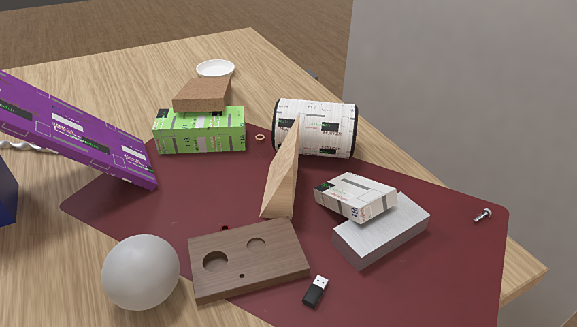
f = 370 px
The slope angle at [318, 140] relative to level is 81°.
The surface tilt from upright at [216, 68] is 88°.
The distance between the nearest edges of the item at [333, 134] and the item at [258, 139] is 18 millimetres.
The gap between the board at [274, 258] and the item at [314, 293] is 8 millimetres.
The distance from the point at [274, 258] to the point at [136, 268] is 131 millimetres.
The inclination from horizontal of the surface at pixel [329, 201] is 90°.
